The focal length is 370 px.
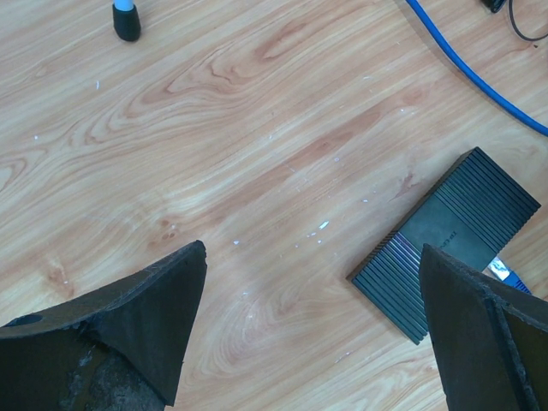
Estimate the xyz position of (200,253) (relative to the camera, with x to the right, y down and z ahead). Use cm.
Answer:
(-2.8, 1.8, 14.6)

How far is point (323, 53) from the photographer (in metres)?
0.309

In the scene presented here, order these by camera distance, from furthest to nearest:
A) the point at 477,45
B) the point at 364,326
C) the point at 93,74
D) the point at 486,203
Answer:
1. the point at 93,74
2. the point at 477,45
3. the point at 364,326
4. the point at 486,203

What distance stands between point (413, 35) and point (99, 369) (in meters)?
0.326

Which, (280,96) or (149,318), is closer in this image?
(149,318)

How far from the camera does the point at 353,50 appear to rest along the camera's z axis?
0.307m

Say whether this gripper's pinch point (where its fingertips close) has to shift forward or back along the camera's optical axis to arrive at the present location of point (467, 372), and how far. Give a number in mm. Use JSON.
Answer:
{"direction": "back", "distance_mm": 51}

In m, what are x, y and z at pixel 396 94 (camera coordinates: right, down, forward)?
(0.102, -0.092, 0.299)

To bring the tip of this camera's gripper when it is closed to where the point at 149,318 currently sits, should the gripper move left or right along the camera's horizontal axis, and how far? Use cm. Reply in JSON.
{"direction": "left", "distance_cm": 4.8}

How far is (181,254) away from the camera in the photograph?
0.130m

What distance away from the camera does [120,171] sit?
311 millimetres

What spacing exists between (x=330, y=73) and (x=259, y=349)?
229 millimetres

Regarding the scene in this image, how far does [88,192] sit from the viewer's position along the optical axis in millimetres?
311

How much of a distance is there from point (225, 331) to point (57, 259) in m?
0.143

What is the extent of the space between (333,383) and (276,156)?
0.181 m

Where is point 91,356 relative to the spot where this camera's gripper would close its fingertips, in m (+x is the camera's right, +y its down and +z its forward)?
(-0.051, 0.011, -0.072)

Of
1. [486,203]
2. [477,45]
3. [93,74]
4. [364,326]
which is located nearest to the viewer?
[486,203]

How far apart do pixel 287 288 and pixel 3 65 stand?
0.297 metres

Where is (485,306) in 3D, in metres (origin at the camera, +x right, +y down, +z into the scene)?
(0.053, 0.025, 0.087)

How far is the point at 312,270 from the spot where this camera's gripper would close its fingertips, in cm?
14.3

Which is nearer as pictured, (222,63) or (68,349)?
(68,349)

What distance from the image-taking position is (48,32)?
13.04 inches

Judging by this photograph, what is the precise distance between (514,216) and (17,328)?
287mm

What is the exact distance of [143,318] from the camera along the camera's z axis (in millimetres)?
98

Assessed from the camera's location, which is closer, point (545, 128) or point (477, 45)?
point (545, 128)

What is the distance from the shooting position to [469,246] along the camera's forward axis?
253 mm

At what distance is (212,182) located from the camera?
0.303m
